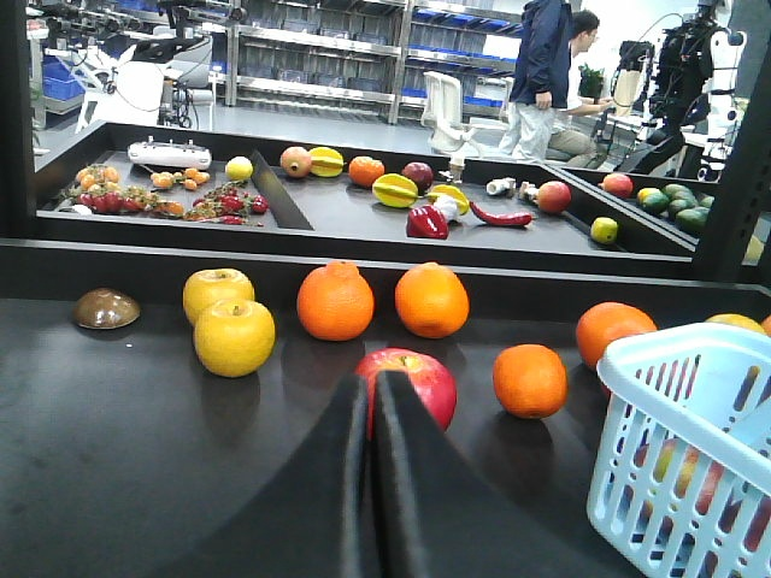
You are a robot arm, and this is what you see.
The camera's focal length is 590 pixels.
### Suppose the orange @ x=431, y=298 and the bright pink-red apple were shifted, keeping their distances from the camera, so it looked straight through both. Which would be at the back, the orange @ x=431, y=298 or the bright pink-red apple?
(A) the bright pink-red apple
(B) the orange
(A)

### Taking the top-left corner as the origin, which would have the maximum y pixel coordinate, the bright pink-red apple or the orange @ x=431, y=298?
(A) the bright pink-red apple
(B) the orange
(B)

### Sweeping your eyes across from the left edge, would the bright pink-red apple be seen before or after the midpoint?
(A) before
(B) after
(B)

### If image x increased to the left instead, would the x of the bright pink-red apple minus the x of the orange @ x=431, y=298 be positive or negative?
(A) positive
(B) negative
(B)

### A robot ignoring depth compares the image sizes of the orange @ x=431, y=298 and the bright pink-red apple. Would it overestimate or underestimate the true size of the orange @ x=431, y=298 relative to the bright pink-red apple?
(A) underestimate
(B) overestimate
(B)

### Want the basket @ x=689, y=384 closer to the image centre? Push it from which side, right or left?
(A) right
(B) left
(A)

